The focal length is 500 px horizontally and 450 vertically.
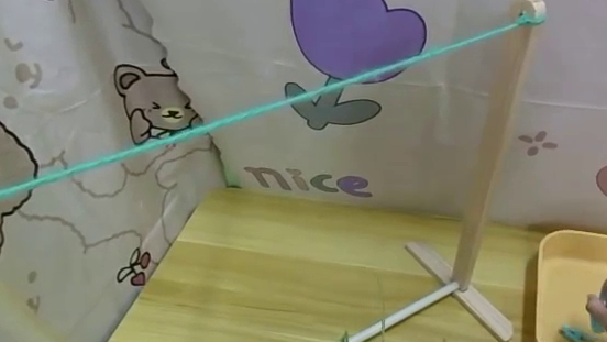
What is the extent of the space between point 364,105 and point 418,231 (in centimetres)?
27.2

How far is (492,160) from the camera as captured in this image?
1.595 ft

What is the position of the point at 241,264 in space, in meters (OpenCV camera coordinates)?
(-0.092, 0.156, 0.781)

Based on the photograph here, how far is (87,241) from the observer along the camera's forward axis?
68.6cm

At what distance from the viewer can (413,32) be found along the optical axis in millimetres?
531

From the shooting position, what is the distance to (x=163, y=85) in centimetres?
71.0

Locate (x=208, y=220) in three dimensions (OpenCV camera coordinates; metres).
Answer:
(-0.152, 0.091, 0.870)

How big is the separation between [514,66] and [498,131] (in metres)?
0.074

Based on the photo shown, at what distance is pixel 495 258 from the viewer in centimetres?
72.5

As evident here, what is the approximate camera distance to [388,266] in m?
0.740

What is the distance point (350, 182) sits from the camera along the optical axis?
0.790 metres

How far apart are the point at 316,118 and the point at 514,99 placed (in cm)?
29.7

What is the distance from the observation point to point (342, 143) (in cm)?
70.6

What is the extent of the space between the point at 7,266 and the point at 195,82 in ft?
0.995

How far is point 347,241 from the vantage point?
0.794 m

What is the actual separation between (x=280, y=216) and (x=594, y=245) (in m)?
0.492

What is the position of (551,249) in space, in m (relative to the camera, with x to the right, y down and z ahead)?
(0.347, 0.119, 0.652)
